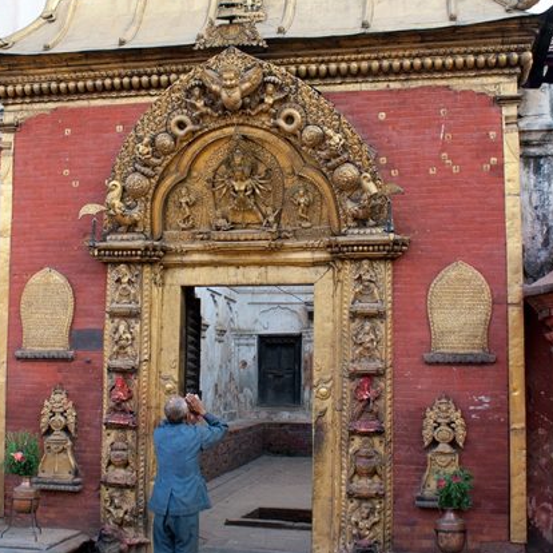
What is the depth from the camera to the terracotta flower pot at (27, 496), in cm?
902.3
